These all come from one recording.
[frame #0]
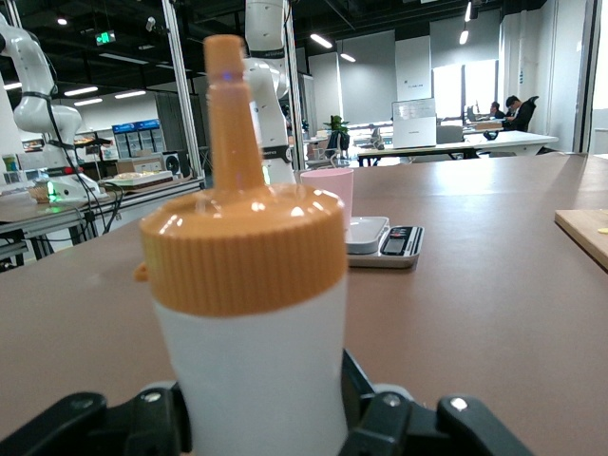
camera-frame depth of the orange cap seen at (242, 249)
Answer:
Approx. 8.8 cm
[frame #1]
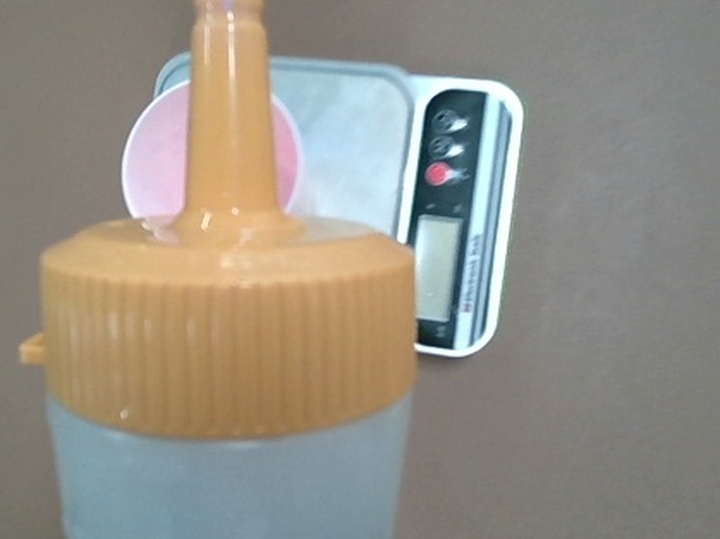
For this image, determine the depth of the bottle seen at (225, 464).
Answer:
Approx. 7.2 cm
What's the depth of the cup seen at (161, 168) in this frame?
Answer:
Approx. 26.8 cm
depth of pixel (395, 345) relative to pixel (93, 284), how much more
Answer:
Approx. 23.8 cm
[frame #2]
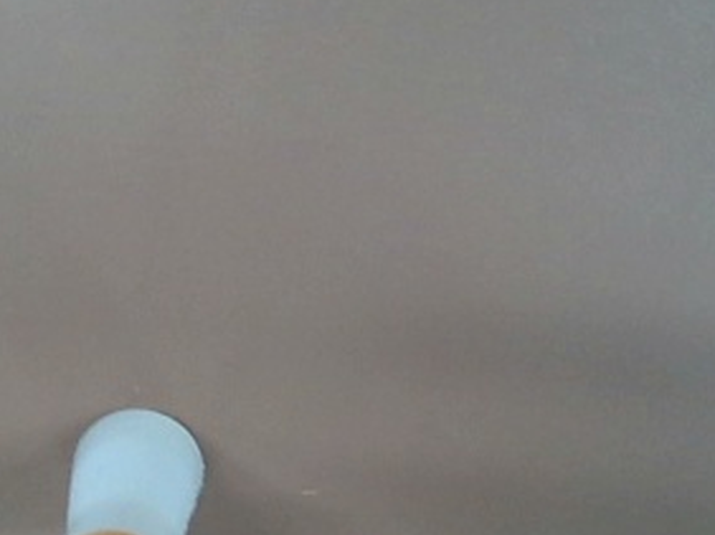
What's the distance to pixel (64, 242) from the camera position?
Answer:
Approx. 50.1 cm
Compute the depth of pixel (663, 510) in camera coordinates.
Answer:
Approx. 55.4 cm
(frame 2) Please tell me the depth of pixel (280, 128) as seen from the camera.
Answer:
Approx. 50.1 cm
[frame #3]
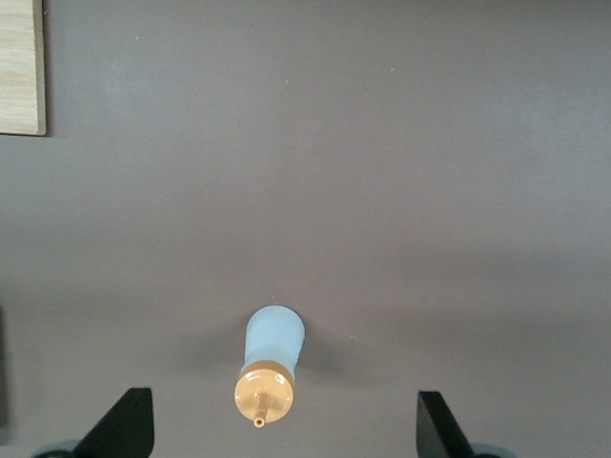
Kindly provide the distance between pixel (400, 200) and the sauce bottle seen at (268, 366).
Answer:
Approx. 24.5 cm
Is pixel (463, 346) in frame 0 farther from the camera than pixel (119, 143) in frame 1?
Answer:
No
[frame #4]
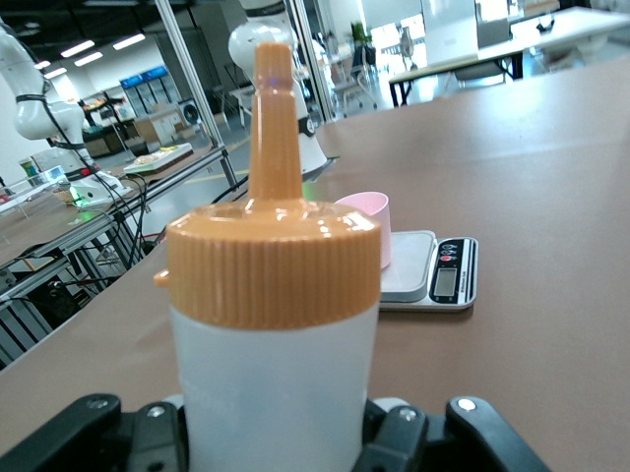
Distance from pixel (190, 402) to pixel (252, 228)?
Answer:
Approx. 4.8 cm
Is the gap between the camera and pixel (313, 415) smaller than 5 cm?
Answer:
No
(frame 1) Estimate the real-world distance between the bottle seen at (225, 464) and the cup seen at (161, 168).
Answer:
Approx. 21.6 cm
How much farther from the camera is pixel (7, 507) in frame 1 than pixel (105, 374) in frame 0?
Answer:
7.4 cm
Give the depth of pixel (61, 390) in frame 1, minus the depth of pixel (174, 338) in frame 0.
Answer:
-2.7 cm
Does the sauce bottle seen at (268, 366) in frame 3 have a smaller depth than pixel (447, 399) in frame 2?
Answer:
Yes
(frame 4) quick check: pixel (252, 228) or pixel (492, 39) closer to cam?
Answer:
Pixel (252, 228)
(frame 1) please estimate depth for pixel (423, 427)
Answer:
Approx. 36.5 cm
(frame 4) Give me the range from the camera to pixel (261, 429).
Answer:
Approx. 8.5 cm
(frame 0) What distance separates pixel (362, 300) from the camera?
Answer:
Approx. 39.3 cm
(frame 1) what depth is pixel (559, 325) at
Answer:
Approx. 36.6 cm
